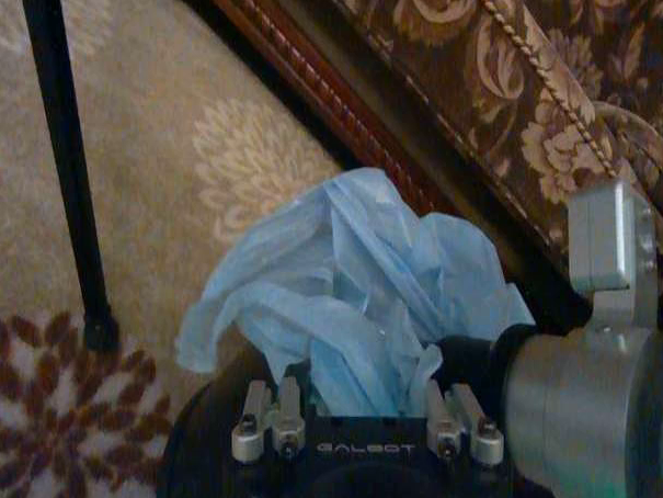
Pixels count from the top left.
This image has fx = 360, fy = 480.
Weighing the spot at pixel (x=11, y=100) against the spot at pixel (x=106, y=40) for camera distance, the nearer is the spot at pixel (x=11, y=100).
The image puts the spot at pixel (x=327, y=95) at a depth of 816 mm.
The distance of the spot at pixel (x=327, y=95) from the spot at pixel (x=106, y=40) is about 426 mm.
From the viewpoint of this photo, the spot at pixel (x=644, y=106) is 1271 mm away.
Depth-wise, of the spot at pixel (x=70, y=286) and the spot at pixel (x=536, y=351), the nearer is the spot at pixel (x=536, y=351).
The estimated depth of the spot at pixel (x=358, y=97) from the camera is 821 mm.
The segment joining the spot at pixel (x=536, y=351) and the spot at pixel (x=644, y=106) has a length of 1558 mm.
